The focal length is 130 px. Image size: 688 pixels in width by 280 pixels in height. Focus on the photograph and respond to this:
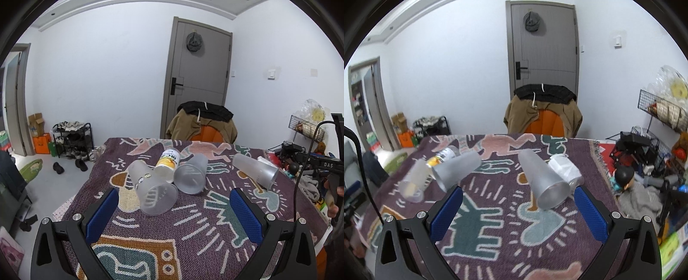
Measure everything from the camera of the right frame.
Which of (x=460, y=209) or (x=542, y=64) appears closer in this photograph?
(x=460, y=209)

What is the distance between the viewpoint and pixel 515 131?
3.561 ft

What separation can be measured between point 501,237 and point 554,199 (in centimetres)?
14.9

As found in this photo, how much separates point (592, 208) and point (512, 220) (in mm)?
240

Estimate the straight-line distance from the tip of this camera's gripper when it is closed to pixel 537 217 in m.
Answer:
0.19

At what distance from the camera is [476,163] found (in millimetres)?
404

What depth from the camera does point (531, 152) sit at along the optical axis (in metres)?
0.39

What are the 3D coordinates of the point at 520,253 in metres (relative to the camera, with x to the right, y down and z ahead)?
(0.006, 0.207, 0.201)

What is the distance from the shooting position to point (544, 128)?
1094mm

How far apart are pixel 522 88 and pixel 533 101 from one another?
0.15 m

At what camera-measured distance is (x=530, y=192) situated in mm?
336

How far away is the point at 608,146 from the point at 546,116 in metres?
0.61

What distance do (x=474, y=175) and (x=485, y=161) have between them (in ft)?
0.25

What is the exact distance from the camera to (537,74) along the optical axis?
1.45m

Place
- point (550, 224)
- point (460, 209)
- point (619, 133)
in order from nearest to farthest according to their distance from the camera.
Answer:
point (550, 224) → point (460, 209) → point (619, 133)

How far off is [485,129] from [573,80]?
1420 mm

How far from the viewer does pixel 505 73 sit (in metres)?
1.47

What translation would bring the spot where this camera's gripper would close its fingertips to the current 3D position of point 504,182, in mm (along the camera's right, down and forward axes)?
(-40, 61, 241)

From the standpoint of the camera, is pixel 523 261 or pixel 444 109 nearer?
pixel 523 261

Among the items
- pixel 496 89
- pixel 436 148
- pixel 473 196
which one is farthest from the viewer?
pixel 496 89

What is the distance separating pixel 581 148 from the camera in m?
0.47

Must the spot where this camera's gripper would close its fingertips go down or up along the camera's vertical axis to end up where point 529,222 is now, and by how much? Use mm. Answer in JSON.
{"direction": "down", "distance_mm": 130}

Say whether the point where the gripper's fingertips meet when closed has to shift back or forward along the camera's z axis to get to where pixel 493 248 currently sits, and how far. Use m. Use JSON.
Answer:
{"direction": "forward", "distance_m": 0.083}

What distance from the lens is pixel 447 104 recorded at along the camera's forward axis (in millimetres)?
1686

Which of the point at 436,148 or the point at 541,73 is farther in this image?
the point at 541,73

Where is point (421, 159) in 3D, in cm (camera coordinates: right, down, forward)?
(-34.7, 4.2, 38.1)

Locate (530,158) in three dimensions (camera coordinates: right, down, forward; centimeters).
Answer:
(3.4, 2.8, 36.3)
